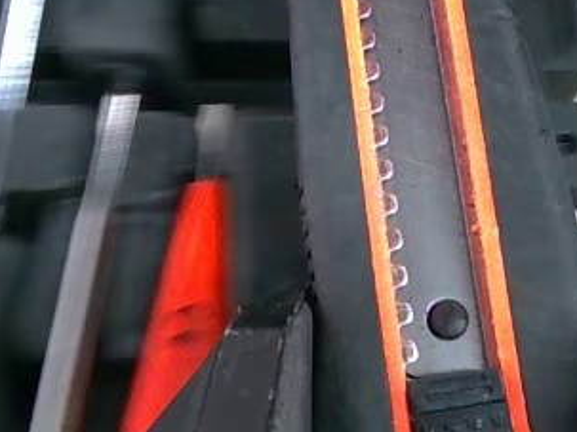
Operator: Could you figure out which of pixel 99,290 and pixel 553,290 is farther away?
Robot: pixel 99,290
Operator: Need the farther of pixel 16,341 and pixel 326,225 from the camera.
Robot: pixel 16,341
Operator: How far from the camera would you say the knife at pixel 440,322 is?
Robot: about 0.096 m
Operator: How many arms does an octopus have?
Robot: An octopus has eight arms.
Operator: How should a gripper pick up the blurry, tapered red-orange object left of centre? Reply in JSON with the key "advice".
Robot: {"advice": "Close the jaws on the sides of the wide coloured part, not the thin grey tip, and lift it gently without bumping the things beside it."}
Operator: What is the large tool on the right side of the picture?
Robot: A utility knife
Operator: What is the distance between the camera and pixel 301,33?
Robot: about 0.117 m
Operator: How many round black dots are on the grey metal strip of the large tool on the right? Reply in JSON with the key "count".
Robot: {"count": 1}
